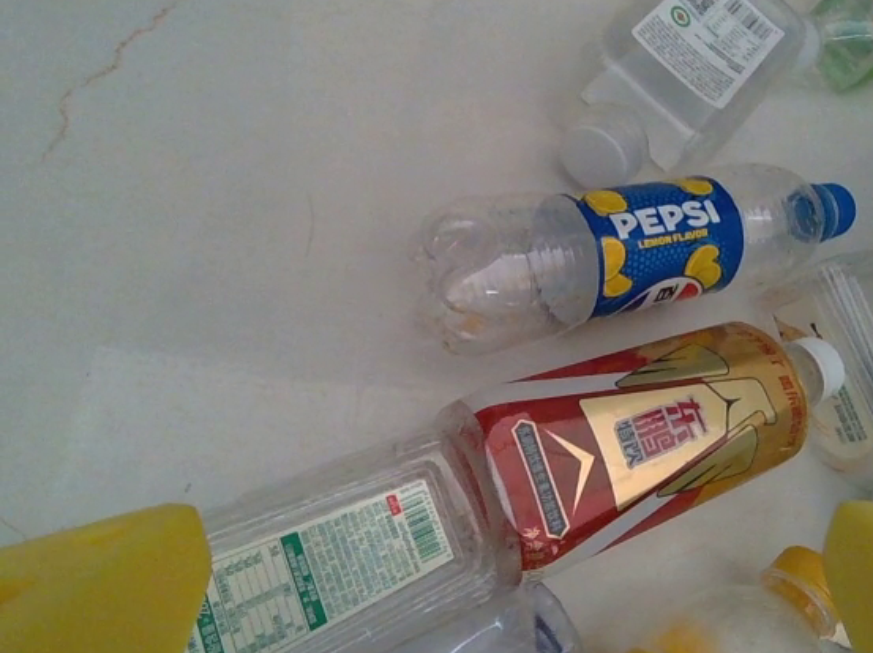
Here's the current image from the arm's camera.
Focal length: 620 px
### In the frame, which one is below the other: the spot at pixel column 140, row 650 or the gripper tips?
the spot at pixel column 140, row 650

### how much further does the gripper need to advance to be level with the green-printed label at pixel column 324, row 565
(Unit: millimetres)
58 millimetres

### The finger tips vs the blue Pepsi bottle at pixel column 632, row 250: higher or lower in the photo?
lower

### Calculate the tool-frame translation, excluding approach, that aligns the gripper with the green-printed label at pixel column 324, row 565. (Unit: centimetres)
5.4 centimetres to the left; 7.3 centimetres down

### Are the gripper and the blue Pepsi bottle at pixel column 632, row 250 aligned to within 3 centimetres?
no

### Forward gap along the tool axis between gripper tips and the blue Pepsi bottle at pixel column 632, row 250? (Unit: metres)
0.167 metres

